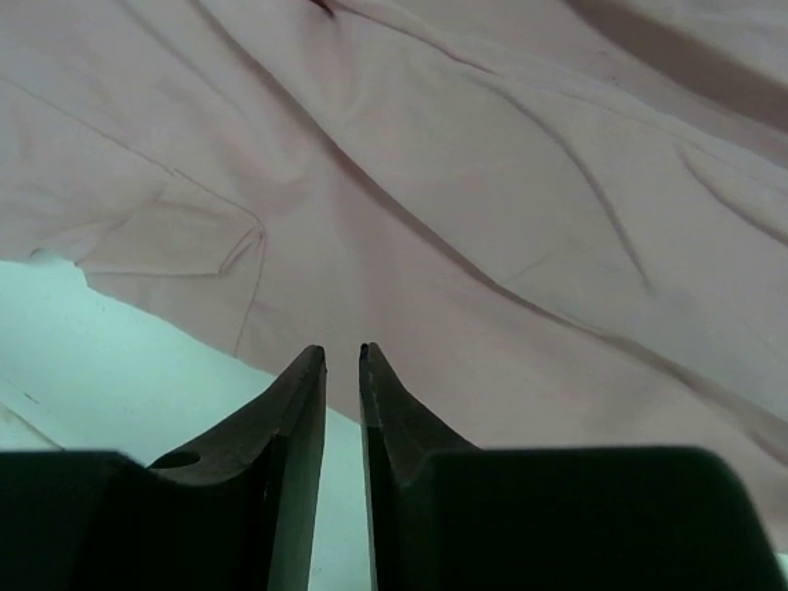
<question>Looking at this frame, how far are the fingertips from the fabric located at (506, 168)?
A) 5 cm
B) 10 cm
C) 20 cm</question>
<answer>B)</answer>
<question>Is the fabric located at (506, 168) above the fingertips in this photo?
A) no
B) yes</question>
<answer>B)</answer>
